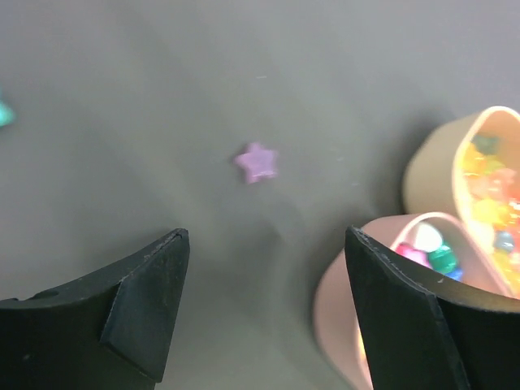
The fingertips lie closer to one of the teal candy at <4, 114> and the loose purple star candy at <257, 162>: the loose purple star candy.
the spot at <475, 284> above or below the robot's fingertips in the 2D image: Below.
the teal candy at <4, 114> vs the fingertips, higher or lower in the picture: Higher.
